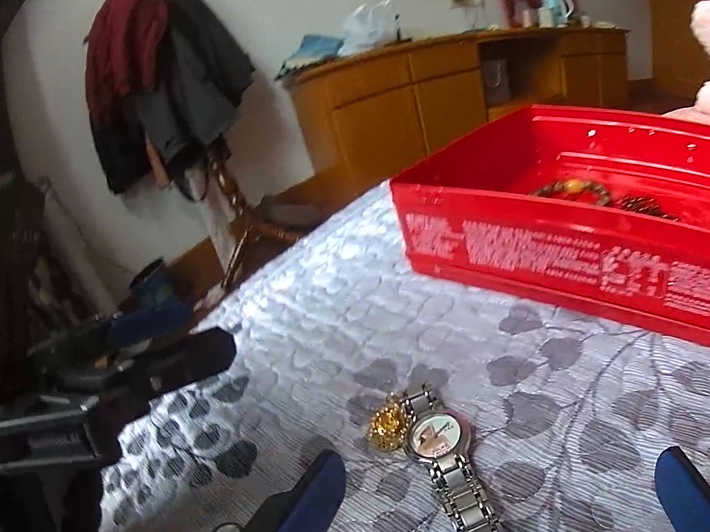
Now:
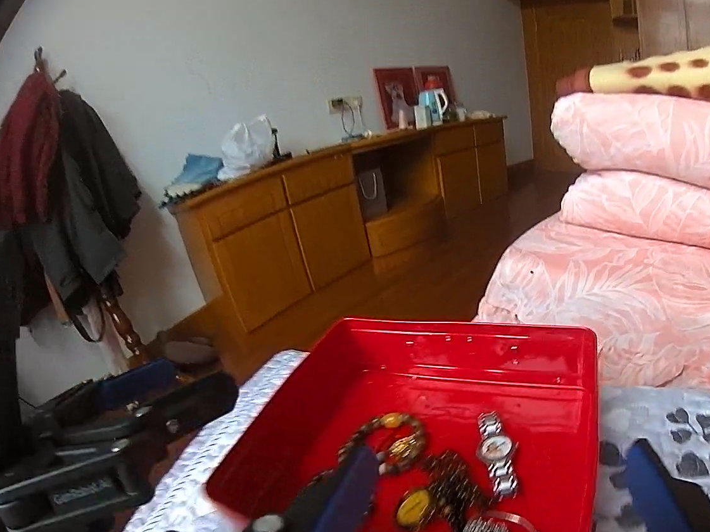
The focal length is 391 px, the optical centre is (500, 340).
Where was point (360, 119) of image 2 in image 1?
[482, 15]
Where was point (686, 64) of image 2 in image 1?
out of view
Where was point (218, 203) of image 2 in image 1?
[340, 74]
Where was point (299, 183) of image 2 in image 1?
[424, 62]
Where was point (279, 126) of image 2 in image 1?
[402, 14]
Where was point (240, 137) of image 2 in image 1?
[363, 17]
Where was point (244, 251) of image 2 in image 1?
[365, 121]
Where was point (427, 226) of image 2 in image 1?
hidden
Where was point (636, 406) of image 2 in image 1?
out of view
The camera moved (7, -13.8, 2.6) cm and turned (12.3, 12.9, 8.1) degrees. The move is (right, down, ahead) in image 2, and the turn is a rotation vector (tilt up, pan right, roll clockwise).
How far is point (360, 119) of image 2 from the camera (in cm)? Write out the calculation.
In image 1: (482, 15)
Lens distortion: too large to triangulate
Estimated depth ≈ 200.5 cm
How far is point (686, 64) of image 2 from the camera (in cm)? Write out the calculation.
In image 1: out of view, so can't triangulate
Estimated depth ≈ 58.7 cm
